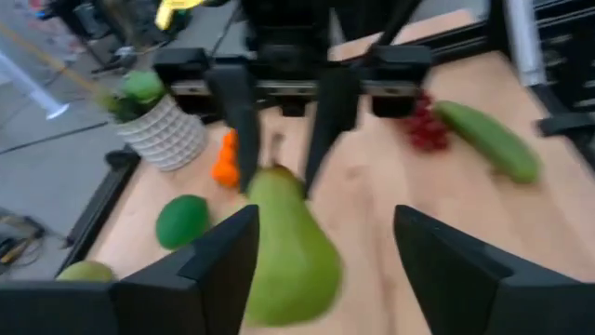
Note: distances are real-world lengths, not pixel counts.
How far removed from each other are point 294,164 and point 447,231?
41.3 centimetres

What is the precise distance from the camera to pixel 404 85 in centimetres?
19.7

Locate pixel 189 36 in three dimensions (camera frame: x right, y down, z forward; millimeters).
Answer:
(-1509, -1822, 4080)

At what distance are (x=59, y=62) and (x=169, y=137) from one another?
17.871 feet

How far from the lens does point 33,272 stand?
1.960 meters

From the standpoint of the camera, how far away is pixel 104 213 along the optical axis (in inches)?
22.36

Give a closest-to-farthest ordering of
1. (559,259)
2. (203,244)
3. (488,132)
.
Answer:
(203,244) → (559,259) → (488,132)

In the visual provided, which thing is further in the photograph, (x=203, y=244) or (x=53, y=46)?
(x=53, y=46)

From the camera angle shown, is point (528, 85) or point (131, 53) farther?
point (131, 53)

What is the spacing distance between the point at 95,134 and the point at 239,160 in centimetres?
360.5

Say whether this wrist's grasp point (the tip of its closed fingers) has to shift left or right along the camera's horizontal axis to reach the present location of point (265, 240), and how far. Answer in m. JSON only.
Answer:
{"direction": "left", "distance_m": 0.027}

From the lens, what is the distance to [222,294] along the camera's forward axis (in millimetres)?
71

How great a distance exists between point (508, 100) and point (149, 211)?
0.607m

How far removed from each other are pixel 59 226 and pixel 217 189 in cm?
239.5

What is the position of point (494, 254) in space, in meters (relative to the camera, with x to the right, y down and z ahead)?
(0.045, 0.019, 0.068)

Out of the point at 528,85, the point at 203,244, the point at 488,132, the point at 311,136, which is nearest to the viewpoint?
the point at 203,244

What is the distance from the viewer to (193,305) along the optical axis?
5.7 centimetres

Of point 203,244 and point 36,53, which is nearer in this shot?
point 203,244

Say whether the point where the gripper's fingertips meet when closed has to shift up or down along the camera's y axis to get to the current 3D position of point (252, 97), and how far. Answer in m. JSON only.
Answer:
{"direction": "up", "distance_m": 0.065}

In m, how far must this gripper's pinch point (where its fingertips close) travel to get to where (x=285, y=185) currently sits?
0.059

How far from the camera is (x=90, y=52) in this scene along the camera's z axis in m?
4.075

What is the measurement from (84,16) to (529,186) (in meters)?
5.125

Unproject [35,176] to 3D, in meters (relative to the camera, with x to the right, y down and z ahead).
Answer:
(-2.588, 0.058, 2.916)

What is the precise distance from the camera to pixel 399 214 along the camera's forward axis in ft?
0.342

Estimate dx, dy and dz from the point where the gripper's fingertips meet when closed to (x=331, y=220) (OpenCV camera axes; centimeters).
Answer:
(3.2, 4.6, 28.7)

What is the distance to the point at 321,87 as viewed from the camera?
182 millimetres

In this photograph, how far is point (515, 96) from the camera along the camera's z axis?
0.428 m
